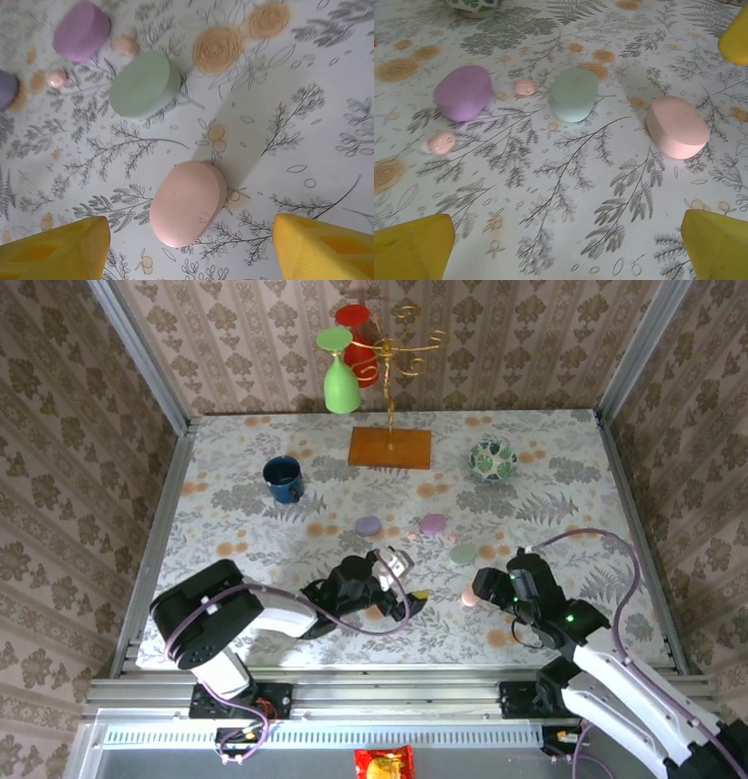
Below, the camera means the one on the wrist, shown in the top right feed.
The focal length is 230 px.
Does the surface at <709, 150> or the surface at <508, 215> sit farther from the camera?
the surface at <709, 150>
I'm trying to figure out how much farther back the surface at <430, 135> is than the surface at <638, 207>. Any idea in cm?
approx. 3.3cm
Taking the purple case at pixel <463, 92> as the reference, how far behind it is the surface at <458, 62> in depth in cm?
approx. 7.1cm
Say the depth of the surface at <552, 186>. (Unit: cm)
approx. 17.3cm
